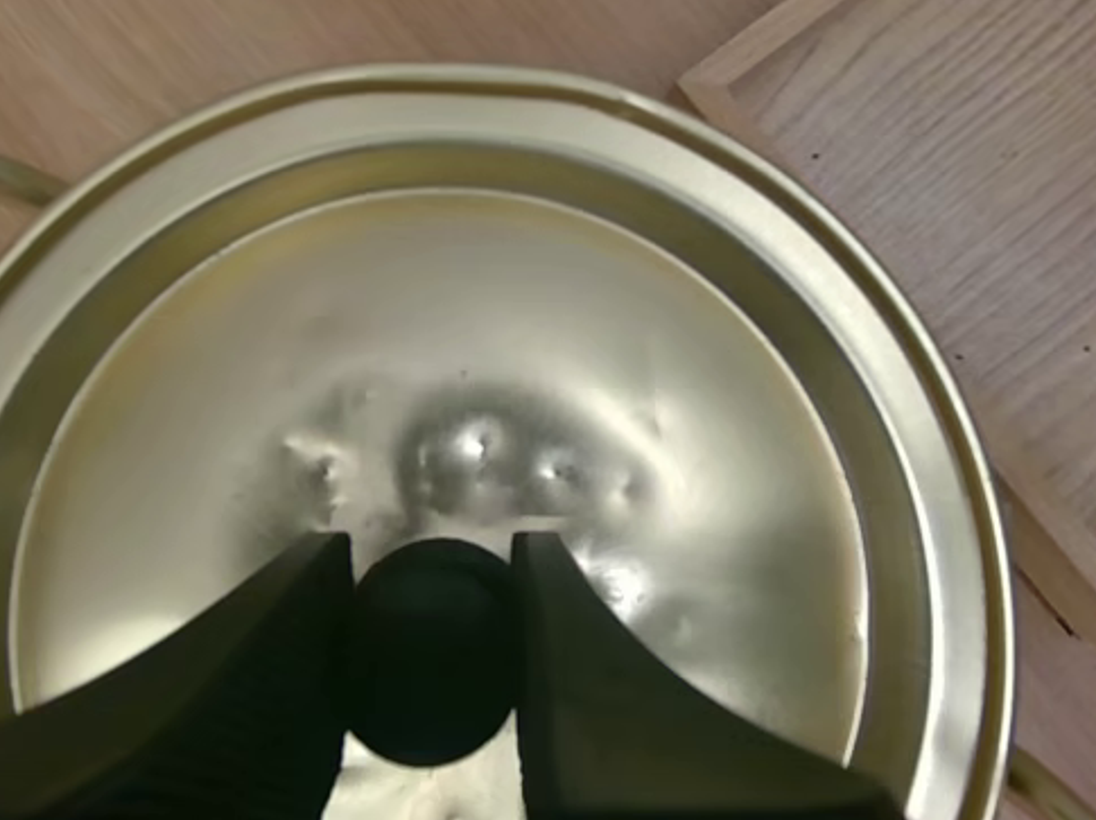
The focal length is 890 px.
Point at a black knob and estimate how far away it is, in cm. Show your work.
Location: (432, 678)
Edge pixels: (431, 541), (431, 766)
Span in pixels = 766 - 541 = 225 px
Physical span ~ 2.8 cm
Depth = focal length * physical span / span in pixels = 890 * 2.8 / 225 = 11.1 cm
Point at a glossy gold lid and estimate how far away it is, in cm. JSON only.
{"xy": [468, 355], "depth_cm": 13.9}
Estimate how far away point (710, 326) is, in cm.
14.2
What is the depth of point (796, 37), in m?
0.21
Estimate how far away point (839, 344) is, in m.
0.14
